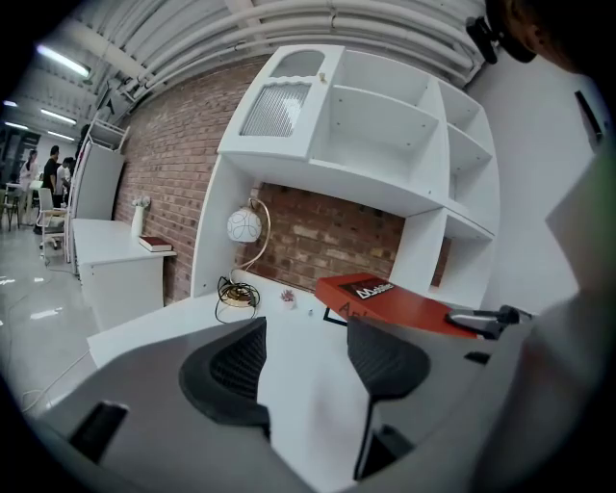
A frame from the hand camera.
distance the spot at pixel (195, 234) and the spot at pixel (177, 181)
I need it in cm.
46.2 cm
Camera distance of the spot at pixel (177, 181) (cm)?
78.5 cm
Need to know the nearer one: the spot at pixel (277, 148) or the spot at pixel (210, 213).
the spot at pixel (277, 148)
Estimate how far from the lens the spot at pixel (195, 234) is. I need it in cm.
76.6 cm
Are the camera and the spot at pixel (201, 226) separated by more than 18 cm?
yes
Need depth of the spot at pixel (242, 263) from the camera. I need it in cm.
72.9 cm
What is the distance between the spot at pixel (210, 213) and the spot at pixel (228, 312), measured point to point (cm)?
34.2 cm
